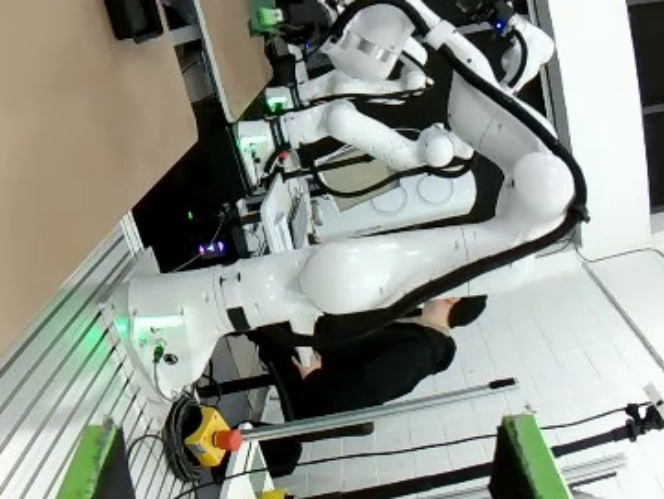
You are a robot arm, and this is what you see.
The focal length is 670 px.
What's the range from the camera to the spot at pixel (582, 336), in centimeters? 430.4
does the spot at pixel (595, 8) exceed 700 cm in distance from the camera Nope
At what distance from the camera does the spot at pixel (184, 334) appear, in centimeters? 101.0
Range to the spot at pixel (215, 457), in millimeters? 1076
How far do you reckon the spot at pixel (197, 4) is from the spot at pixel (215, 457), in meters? 1.342
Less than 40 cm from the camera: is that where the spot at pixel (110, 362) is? Nope
